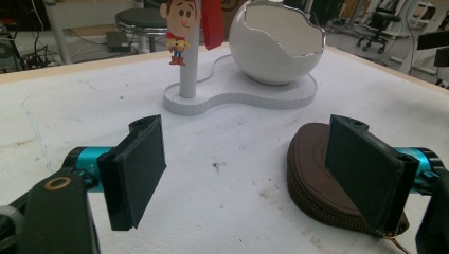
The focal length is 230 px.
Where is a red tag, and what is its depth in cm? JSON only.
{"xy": [211, 34], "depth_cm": 24.2}
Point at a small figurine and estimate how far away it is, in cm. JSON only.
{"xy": [180, 13], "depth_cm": 19.1}
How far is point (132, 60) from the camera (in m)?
0.38
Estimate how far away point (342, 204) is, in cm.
16.9
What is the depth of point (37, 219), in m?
0.05
